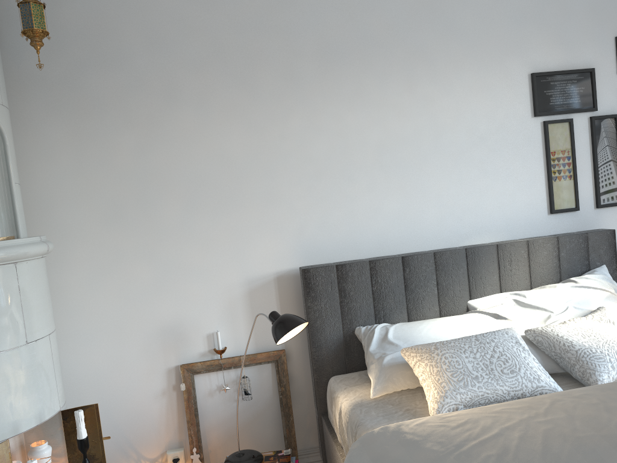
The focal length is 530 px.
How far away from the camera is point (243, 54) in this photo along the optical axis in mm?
2643

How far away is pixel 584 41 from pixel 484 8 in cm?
60

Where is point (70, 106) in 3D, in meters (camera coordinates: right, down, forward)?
(-1.13, -0.64, 2.54)

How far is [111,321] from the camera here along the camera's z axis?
262cm

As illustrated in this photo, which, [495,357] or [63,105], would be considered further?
[63,105]

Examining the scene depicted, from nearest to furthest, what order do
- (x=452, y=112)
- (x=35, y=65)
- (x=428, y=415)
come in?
(x=428, y=415), (x=35, y=65), (x=452, y=112)

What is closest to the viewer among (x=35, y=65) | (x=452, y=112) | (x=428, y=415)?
(x=428, y=415)

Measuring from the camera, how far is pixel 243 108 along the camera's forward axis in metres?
2.66

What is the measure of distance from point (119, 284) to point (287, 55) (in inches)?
55.4

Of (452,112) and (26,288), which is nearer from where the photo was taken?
(26,288)

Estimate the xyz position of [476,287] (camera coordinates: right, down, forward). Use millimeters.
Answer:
(852, 233, 2714)

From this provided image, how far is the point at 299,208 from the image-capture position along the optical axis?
2.72 meters

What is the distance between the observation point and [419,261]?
105 inches

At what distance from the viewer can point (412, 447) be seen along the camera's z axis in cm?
169

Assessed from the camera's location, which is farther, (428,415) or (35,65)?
(35,65)

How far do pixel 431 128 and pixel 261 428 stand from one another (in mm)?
1794

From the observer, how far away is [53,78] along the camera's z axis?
99.3 inches

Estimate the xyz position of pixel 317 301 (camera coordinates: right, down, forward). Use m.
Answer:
(0.05, 0.29, 2.60)

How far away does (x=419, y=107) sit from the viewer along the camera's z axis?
2.79m

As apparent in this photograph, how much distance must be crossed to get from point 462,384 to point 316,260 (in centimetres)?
103

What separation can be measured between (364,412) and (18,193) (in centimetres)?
164

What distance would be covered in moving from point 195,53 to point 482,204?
5.48 ft

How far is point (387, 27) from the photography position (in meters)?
2.74
